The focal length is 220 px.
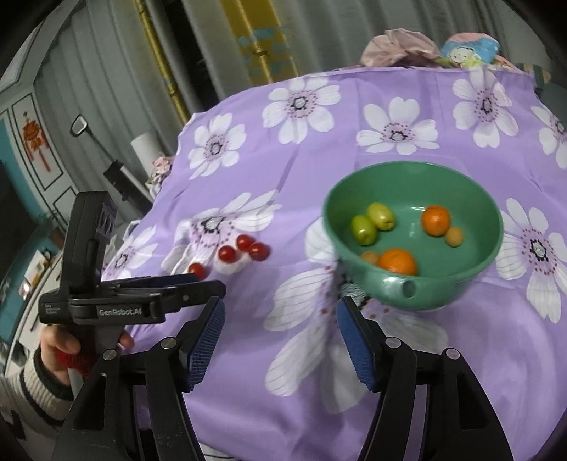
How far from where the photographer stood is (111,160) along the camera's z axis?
1093 mm

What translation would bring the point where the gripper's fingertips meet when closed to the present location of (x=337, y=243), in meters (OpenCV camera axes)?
(0.047, -0.036, 0.057)

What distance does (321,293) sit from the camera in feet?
0.67

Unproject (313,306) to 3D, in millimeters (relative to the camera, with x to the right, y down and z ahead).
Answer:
(30, 62, 208)

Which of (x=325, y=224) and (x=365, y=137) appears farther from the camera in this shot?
(x=365, y=137)

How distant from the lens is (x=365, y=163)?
1.376 feet

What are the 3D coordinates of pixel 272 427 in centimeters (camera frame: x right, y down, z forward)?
(-0.8, 15.0, 13.1)

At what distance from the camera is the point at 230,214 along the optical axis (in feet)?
1.35

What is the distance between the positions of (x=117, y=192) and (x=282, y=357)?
2.13m

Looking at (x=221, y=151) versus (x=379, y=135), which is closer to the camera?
(x=379, y=135)

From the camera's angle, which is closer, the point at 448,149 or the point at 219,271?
the point at 219,271

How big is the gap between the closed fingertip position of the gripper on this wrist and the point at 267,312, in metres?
0.13

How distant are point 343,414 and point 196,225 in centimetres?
38.0

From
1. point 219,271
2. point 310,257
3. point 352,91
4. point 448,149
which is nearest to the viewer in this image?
point 310,257

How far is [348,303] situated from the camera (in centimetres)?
10.4

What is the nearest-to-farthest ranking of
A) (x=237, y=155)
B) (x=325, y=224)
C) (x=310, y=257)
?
(x=325, y=224) < (x=310, y=257) < (x=237, y=155)

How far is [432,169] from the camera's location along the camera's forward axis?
0.772 feet

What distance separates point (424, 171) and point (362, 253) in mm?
150

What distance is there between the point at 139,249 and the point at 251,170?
14.50 inches

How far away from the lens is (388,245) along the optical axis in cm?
25.9

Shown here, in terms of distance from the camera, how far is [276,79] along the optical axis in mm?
855

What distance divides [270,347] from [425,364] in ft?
0.57

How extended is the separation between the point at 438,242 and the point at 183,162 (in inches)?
32.95

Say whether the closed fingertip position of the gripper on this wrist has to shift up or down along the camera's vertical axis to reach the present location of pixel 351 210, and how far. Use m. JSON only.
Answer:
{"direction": "up", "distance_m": 0.080}

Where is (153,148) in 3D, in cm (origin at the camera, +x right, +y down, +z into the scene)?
(-78.7, -58.4, 107.8)

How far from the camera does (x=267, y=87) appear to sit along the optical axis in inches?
23.38

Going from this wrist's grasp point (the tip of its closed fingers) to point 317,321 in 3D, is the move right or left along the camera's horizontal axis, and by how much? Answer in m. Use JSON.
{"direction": "right", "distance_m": 0.029}
